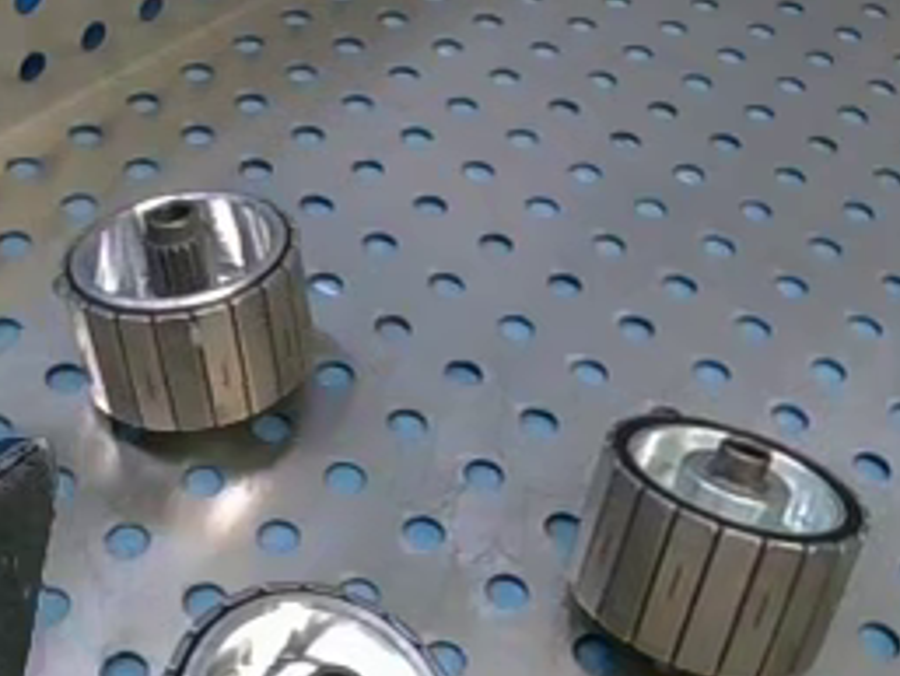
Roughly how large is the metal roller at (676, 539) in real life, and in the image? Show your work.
Actual size ≈ 3.4 cm
Edge pixels: (586, 512), (841, 590)
Size in the image = √((841 - 586)² + (590 - 512)²) = 267 px
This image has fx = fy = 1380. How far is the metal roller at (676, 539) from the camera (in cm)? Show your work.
Distance = focal length · actual size / size in the image = 1380 · 3.4 / 267 = 17.6 cm
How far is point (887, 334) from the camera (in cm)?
24.9
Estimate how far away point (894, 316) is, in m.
0.25
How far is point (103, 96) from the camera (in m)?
0.28
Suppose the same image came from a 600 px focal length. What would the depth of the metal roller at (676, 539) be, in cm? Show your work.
Distance = focal length · actual size / size in the image = 600 · 3.4 / 267 = 7.6 cm
